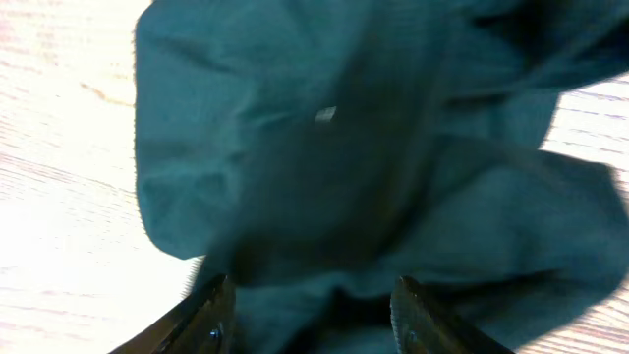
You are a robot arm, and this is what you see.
side-to-side offset of the black fabric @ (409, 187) from fingertips
A) 6 cm to the left
B) 6 cm to the right
B

Along the gripper's forward direction, how far do the fingertips have left to the black fabric?
A) 6 cm
B) 9 cm
C) 19 cm
D) 13 cm
B

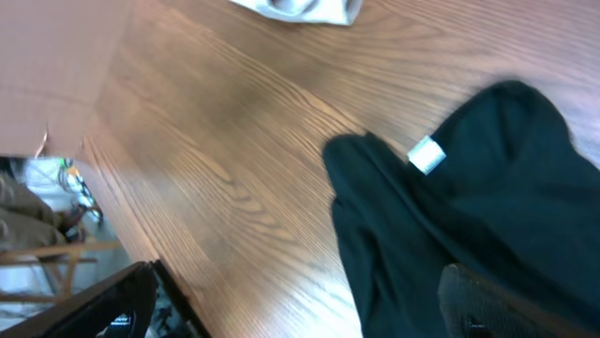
side-to-side offset of the black garment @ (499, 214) from fingertips
A) 17 cm to the left
B) 17 cm to the right
B

Along the gripper's forward direction, how far do the fingertips have left to the black garment?
A) 21 cm
B) 14 cm
B

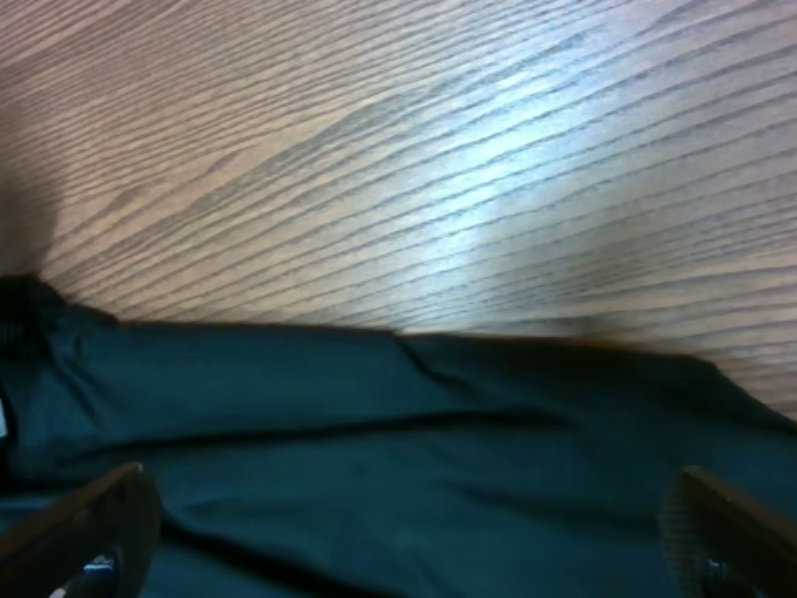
side-to-side offset of the black garment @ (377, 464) from fingertips
Round it.
2 cm to the left

Along the gripper's forward direction, how far do the fingertips have left to the black garment?
A) 17 cm
B) 11 cm
A

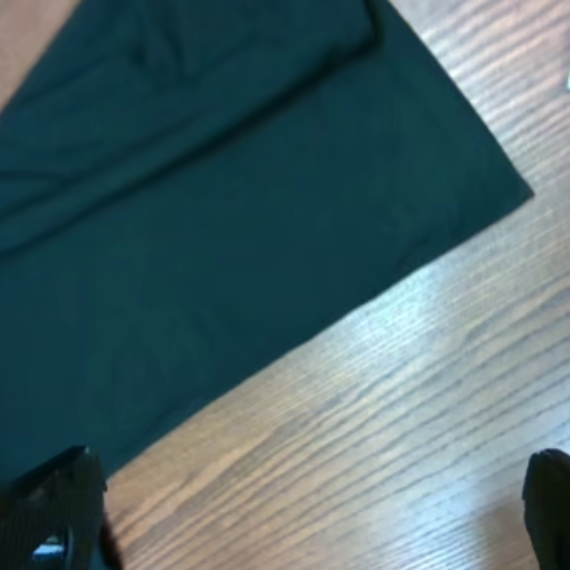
side-to-side offset of the black fabric @ (237, 157) from fingertips
A) 5 cm to the left
B) 5 cm to the right
A

Along the gripper's forward direction, how far do the fingertips have left to the black fabric @ (237, 157)?
A) 47 cm
B) 27 cm
C) 16 cm
D) 80 cm
B

